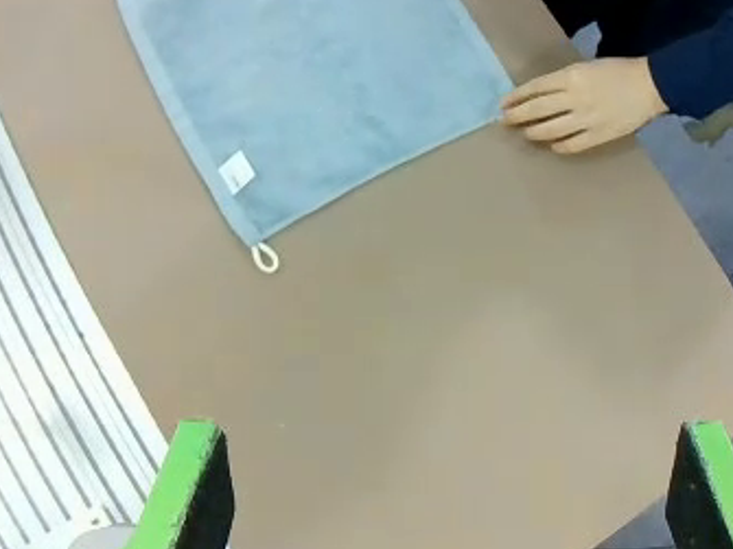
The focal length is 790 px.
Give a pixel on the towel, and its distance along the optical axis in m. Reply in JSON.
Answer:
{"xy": [311, 51], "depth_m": 0.826}

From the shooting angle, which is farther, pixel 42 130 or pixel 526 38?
pixel 526 38

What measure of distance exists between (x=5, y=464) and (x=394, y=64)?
631 mm

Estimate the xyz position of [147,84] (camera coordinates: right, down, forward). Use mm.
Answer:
(-233, -197, 800)

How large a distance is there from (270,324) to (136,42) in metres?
0.337

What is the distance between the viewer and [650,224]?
833 millimetres

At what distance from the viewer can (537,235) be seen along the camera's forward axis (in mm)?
815

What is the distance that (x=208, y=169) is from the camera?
31.04 inches

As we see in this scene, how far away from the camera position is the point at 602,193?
833 mm

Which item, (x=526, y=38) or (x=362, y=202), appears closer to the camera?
(x=362, y=202)

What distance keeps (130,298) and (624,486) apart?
53.1 cm

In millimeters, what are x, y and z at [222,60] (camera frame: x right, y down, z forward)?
(-156, -225, 813)

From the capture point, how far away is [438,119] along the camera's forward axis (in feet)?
2.714

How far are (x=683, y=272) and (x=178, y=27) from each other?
2.017 feet

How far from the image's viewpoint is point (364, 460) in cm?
74.7

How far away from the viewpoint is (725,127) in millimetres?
1875

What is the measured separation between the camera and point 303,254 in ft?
2.565
